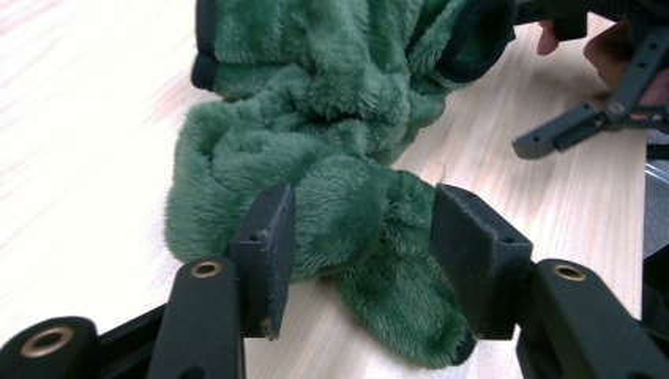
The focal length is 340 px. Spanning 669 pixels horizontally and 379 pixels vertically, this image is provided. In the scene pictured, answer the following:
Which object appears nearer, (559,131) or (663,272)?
(559,131)

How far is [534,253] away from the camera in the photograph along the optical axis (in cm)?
19.2

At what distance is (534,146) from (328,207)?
0.431 ft

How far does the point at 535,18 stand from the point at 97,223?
27.5 centimetres

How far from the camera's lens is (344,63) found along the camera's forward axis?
0.474 ft

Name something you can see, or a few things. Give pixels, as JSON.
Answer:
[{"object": "crumpled green plush cloth", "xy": [332, 149]}]

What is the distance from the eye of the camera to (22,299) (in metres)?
0.144

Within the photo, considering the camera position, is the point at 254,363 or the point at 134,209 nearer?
the point at 254,363

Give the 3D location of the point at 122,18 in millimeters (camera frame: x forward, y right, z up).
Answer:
(235, -146, 118)

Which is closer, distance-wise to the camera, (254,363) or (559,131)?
(254,363)

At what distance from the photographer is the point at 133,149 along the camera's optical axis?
18.6 centimetres

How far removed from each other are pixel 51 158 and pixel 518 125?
28.8 centimetres

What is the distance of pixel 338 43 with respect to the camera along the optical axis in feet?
0.478

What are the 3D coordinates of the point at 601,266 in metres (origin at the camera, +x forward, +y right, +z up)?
(0.195, 0.155, -0.045)

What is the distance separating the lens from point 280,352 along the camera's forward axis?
0.149 meters

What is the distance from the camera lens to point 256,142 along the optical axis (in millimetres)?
140

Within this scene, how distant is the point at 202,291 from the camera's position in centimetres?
6.3

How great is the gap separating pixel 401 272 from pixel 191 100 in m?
0.159
